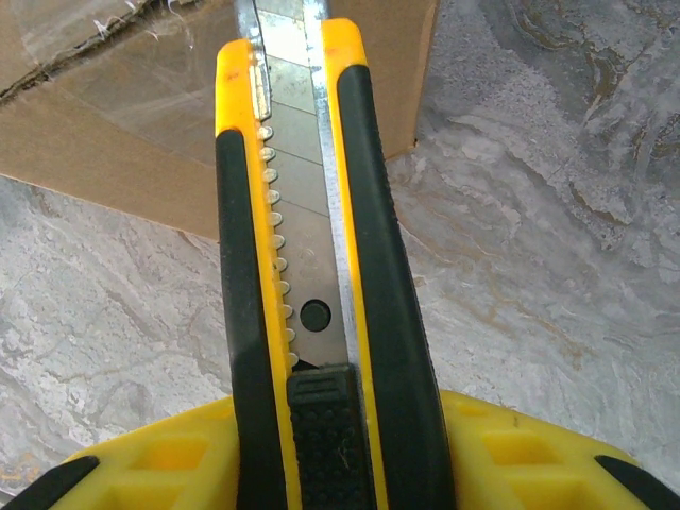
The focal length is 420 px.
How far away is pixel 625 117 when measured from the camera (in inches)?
9.57

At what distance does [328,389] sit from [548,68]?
26.0 cm

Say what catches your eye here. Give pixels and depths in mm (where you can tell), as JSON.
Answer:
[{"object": "yellow-and-black utility knife", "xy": [308, 244], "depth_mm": 75}, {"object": "box", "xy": [117, 96]}]

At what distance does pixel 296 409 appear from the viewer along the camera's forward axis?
0.07 m

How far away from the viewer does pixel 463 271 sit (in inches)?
9.49

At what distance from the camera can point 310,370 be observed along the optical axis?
0.07 m

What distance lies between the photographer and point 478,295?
0.24 m

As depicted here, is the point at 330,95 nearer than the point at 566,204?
Yes

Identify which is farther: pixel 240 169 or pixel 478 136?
pixel 478 136

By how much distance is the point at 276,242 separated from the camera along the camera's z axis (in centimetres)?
7.5

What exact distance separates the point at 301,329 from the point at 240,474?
26mm

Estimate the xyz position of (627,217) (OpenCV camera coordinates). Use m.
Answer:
(0.165, -0.022, 0.237)

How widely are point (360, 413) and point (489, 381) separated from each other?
18.9 centimetres

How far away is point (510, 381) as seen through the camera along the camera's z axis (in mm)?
233

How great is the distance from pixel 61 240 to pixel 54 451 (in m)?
0.13

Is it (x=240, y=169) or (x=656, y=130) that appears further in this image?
(x=656, y=130)

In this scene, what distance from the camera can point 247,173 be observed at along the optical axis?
0.07 meters

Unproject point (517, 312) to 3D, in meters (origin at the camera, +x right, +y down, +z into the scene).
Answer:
(0.101, 0.033, 0.237)
